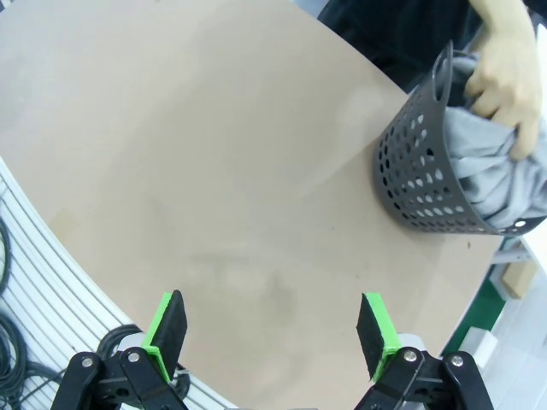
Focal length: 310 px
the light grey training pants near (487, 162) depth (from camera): 0.277m
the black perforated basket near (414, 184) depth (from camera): 0.354m
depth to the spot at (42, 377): 0.426m
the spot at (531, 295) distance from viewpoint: 1.238m
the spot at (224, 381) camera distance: 0.385m
